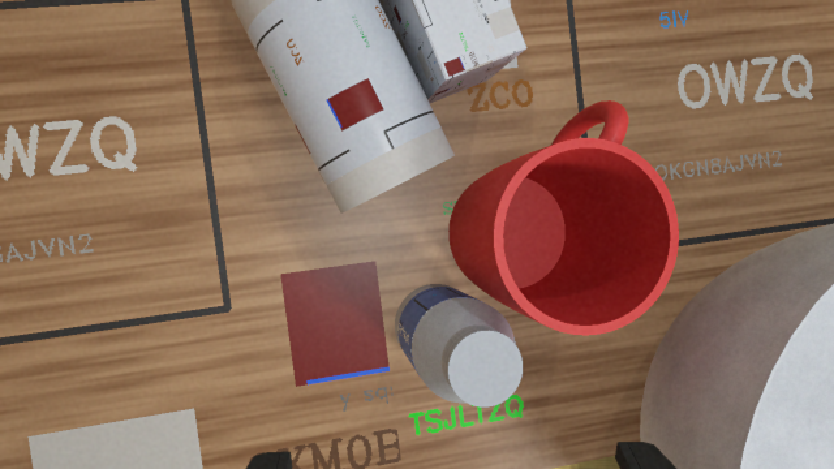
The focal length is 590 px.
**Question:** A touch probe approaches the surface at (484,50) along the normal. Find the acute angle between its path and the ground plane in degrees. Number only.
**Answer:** 90

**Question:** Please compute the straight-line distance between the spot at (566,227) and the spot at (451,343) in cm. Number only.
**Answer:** 13.1

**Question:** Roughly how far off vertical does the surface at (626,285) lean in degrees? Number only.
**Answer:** 1

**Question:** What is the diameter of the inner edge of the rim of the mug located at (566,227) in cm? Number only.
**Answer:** 7.1

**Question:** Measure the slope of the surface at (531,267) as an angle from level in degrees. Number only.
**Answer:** 0

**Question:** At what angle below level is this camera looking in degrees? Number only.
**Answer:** 80

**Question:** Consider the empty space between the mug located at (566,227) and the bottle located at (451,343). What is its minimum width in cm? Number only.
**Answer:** 0.5

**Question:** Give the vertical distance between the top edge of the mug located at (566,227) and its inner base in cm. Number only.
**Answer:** 9.5

